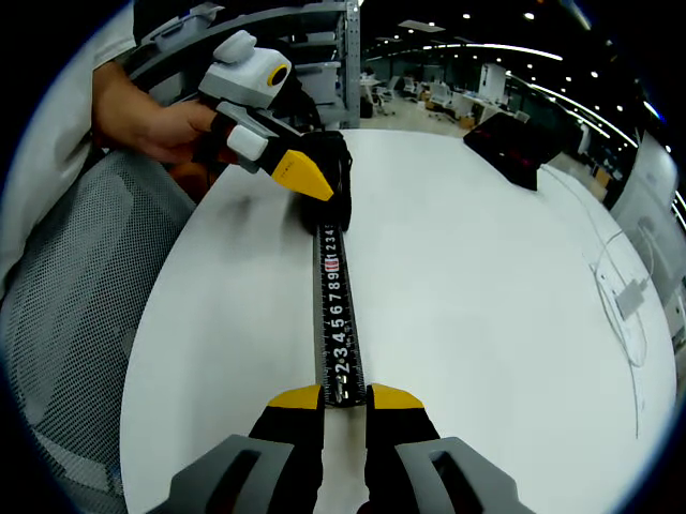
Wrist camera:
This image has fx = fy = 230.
- Tell me whether point [225, 253] is closer to the camera than point [470, 391]. Reply YES or NO.
- NO
- Camera-to-blade near [341, 322] range, in m? Tell me briefly.
- 0.13m from the camera.
- How far away does point [390, 260] sit from the point where this was shot, in m? Tell me briefly.
- About 0.20m from the camera.
- What's nearer the camera in this picture, point [266, 105] or point [180, 409]? Answer in a sentence.
- Point [180, 409] is in front.
- how far is the blade near [341, 322] from point [390, 260] in real life
[m] Tell me briefly.
- ~0.09m
- What's the z-distance of point [261, 248] from the camera, in m? Tell me briefly.
- About 0.21m from the camera.
- how far away is point [482, 124] from the camera in this shot
[m] Tell me briefly.
- 0.40m, roughly.
